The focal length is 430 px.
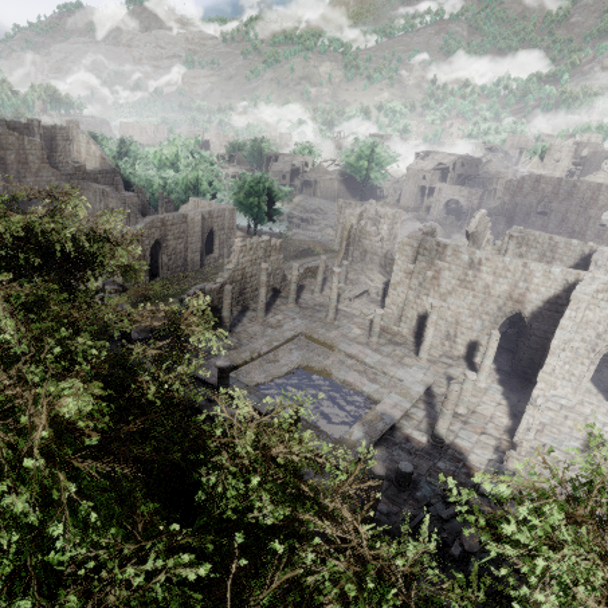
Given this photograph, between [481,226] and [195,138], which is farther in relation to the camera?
[195,138]

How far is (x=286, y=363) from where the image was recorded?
84.0 ft

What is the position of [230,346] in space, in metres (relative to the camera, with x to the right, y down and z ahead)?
(-4.57, 2.63, 26.03)

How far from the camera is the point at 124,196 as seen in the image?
44.9 meters

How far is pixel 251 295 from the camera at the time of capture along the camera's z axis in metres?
32.2

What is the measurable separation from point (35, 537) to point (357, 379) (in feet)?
70.6

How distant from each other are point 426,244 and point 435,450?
44.2 feet

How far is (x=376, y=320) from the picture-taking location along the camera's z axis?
28.2 metres

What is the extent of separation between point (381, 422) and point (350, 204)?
3612cm

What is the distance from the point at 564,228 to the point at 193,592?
7459 centimetres

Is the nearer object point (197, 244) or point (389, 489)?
point (389, 489)

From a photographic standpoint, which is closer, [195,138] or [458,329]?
[458,329]

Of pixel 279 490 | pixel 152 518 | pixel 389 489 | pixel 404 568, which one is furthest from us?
pixel 389 489

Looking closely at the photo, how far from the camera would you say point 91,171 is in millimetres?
51128

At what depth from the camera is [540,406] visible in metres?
20.8

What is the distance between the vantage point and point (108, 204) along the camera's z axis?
156 feet

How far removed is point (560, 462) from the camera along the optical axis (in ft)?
65.7

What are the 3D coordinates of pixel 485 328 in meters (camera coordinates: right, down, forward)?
(11.14, 1.50, 27.24)

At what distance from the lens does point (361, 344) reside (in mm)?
28181

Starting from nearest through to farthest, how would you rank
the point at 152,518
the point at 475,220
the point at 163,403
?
the point at 152,518 → the point at 163,403 → the point at 475,220

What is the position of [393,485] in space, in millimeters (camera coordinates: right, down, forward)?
(3559, 7267, 17401)

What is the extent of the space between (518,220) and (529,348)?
51227 mm

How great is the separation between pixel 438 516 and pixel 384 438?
14.8ft
